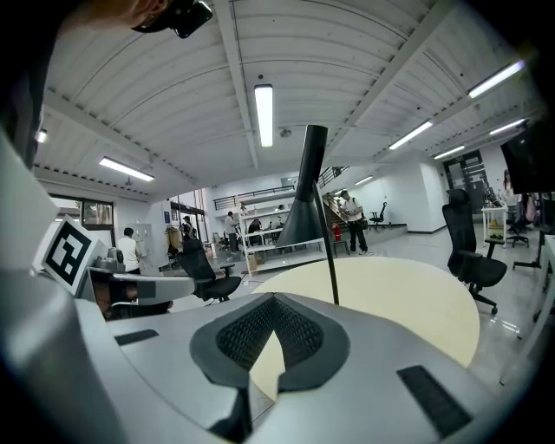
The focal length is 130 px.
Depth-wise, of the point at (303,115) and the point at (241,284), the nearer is the point at (303,115).
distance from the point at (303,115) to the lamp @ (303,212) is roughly 2.56 m
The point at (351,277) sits 0.68 m from the camera.
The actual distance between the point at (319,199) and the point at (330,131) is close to 3.17 m.
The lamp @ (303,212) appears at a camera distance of 0.31 m.
